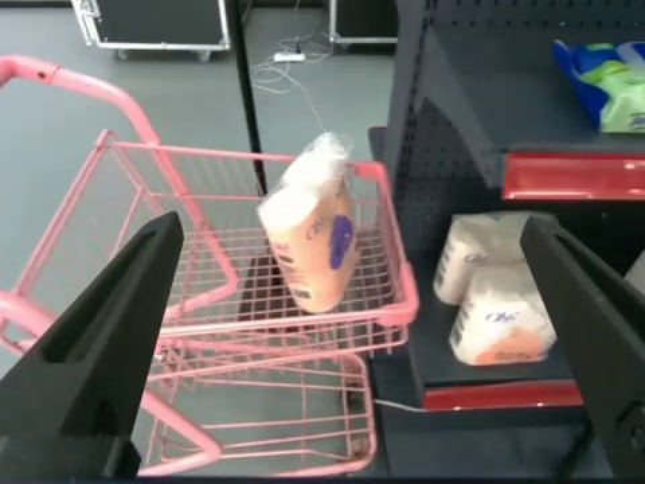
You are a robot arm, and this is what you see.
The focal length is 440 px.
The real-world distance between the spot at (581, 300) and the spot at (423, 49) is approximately 0.58 metres.
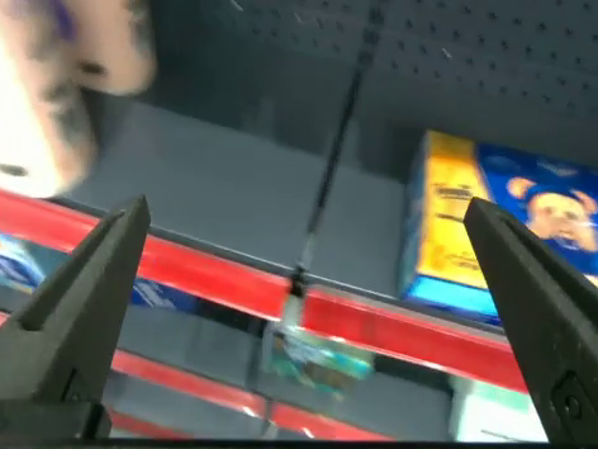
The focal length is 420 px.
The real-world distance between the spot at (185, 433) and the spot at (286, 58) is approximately 0.87 metres.
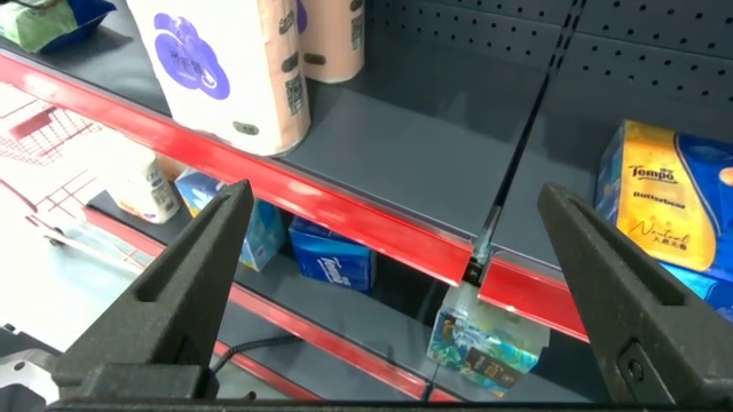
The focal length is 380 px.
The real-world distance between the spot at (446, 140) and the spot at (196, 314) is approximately 0.34 metres.
